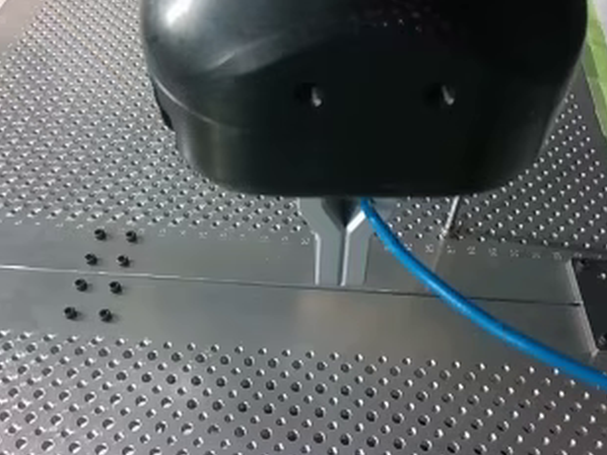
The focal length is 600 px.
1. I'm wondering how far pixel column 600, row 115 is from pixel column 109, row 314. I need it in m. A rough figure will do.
0.60 m
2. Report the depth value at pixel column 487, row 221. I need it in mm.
602 mm
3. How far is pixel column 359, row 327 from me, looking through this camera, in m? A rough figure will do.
0.51 m
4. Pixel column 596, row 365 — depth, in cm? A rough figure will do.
50 cm
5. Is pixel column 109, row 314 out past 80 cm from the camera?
no
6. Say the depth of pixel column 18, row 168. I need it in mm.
635 mm
